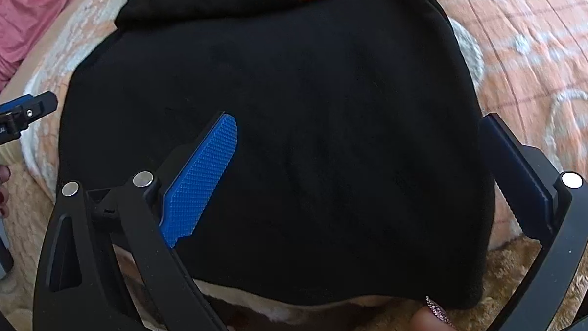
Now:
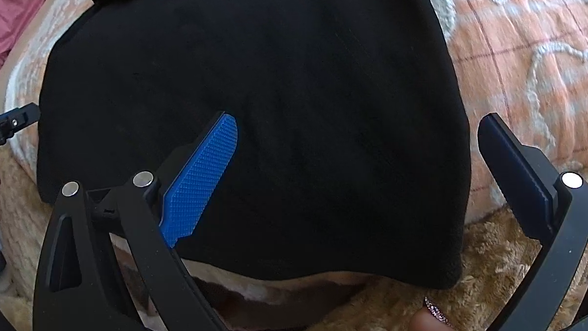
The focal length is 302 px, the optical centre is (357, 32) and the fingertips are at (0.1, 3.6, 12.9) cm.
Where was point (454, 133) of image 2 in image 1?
[481, 176]
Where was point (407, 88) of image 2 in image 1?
[440, 135]
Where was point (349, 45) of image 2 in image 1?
[386, 93]
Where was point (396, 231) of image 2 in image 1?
[427, 260]
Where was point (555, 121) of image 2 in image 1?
[569, 162]
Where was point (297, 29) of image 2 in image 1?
[335, 75]
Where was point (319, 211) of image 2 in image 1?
[356, 243]
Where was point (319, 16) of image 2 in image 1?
[356, 64]
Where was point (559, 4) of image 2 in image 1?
[576, 52]
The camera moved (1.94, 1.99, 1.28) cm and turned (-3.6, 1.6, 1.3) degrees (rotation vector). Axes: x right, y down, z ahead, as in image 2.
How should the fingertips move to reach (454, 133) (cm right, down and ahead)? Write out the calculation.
Match in image 1: (481, 176)
Lens distortion: too large to triangulate
Estimated depth ≈ 14.2 cm
Right of the camera ≈ 4.9 cm
Down from the camera ≈ 5.2 cm
From the fingertips = (right, down, depth) − fingertips = (4.9, 5.2, 14.2) − (0.1, 3.6, 12.9) = (4.8, 1.6, 1.3) cm
Between the fingers? maybe
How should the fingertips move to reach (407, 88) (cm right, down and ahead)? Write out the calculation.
Match in image 1: (440, 135)
Lens distortion: too large to triangulate
Estimated depth ≈ 16.2 cm
Right of the camera = (x − centre x) × depth ÷ focal length = (407 − 357) × 16.2 ÷ 302 = 2.7 cm
Down from the camera = (y − centre y) × depth ÷ focal length = (88 − 32) × 16.2 ÷ 302 = 3.0 cm
From the fingertips = (right, down, depth) − fingertips = (2.7, 3.0, 16.2) − (0.1, 3.6, 12.9) = (2.6, -0.6, 3.3) cm
Between the fingers? no
